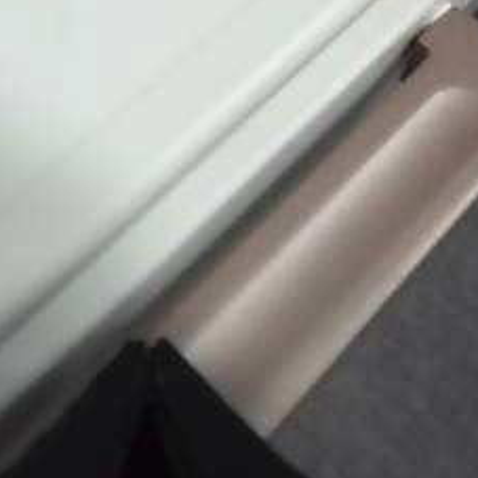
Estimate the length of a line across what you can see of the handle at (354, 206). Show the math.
Physical span ≈ 2.1 cm
Opposite edges: (314, 170), (418, 262)
Span in pixels = √((418 - 314)² + (262 - 170)²) = 139 px
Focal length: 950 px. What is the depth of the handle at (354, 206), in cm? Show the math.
Depth = focal length × physical span / span in pixels = 950 × 2.1 / 139 = 14.4 cm
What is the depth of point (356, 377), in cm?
33.3
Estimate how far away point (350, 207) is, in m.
0.148
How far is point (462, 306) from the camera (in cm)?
34.9
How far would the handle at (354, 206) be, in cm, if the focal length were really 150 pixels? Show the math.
Depth = focal length × physical span / span in pixels = 150 × 2.1 / 139 = 2.3 cm
